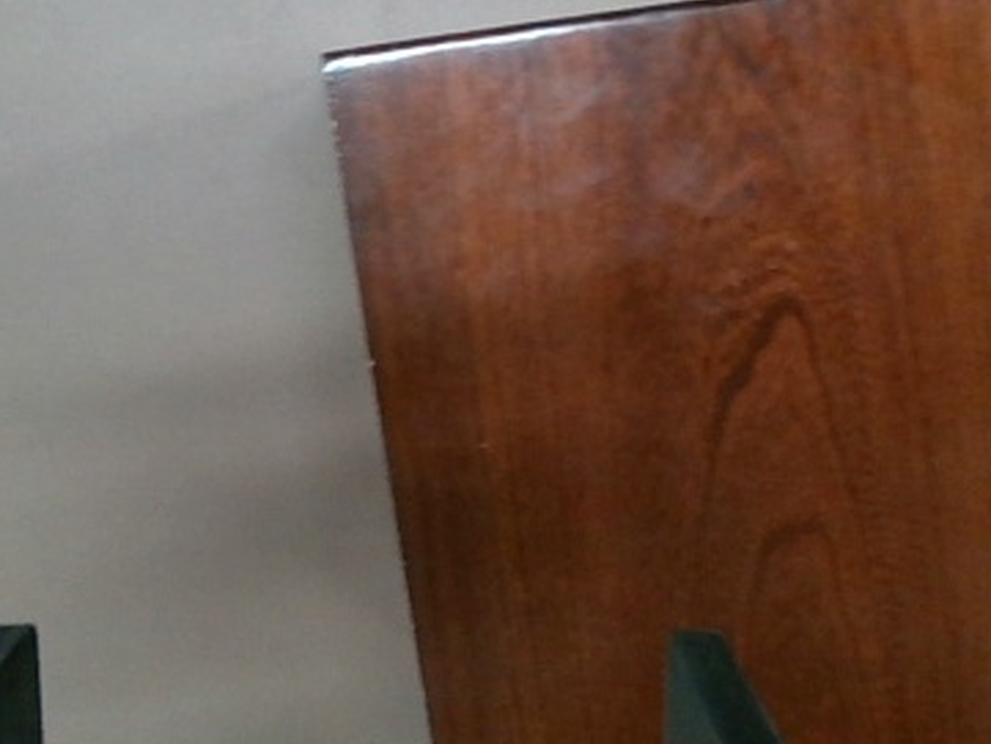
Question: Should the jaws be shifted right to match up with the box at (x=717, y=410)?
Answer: Yes

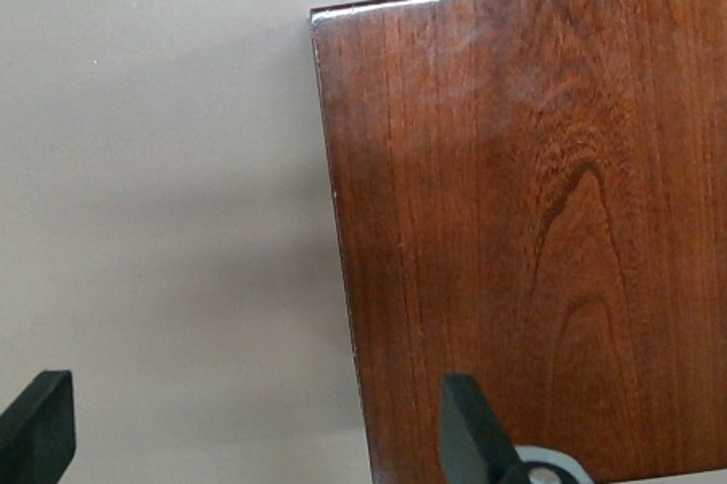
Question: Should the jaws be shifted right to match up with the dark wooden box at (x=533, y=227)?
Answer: Yes

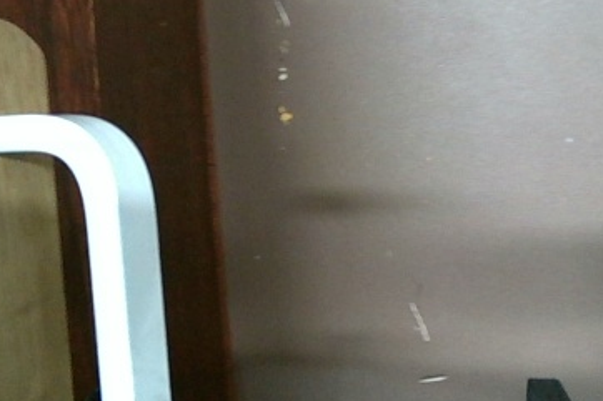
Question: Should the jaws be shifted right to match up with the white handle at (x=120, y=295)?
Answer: No

